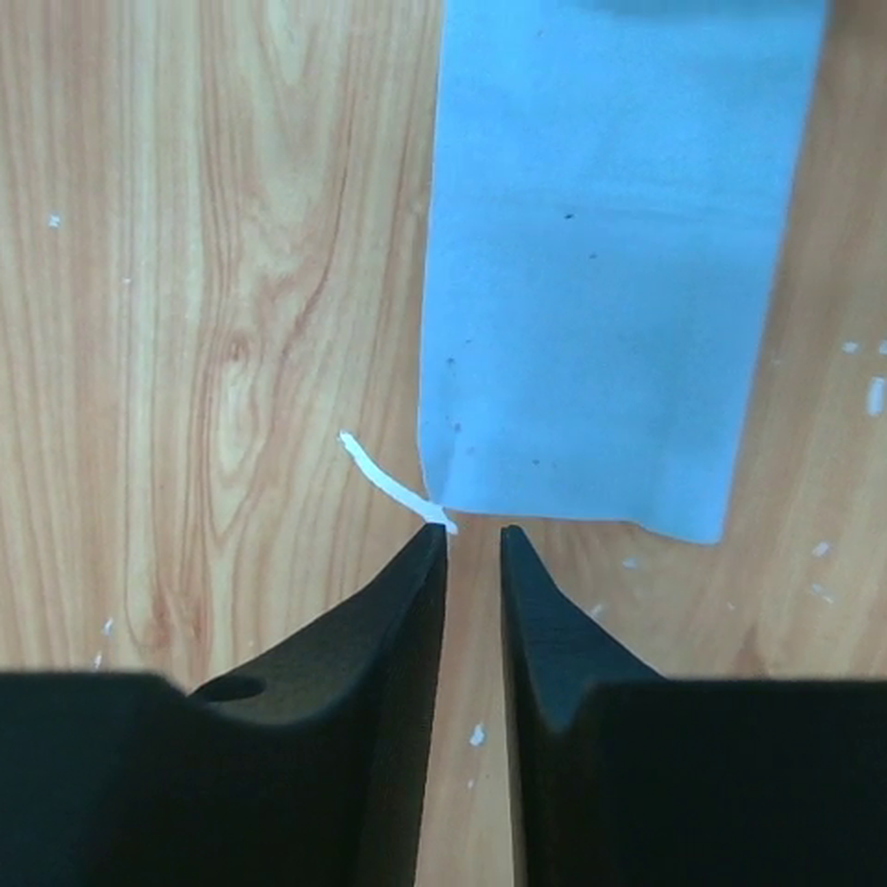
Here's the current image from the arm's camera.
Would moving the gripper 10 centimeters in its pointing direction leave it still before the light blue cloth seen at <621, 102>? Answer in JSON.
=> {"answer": false}
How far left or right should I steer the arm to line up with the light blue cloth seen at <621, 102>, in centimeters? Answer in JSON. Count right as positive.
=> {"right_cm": 2.8}
